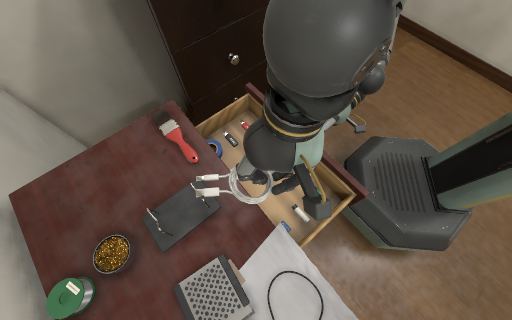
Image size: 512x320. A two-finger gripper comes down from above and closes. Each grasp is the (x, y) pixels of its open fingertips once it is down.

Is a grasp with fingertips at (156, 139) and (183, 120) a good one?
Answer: Yes

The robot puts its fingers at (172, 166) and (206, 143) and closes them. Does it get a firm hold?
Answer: No

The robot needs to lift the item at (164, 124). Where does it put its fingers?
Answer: [[152, 131], [188, 133]]

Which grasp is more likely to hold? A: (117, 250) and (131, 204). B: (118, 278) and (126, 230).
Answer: B

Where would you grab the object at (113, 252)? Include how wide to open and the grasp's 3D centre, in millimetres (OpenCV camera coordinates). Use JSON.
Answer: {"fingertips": [[109, 280], [124, 230]], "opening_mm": 81, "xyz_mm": [-243, 165, 380]}

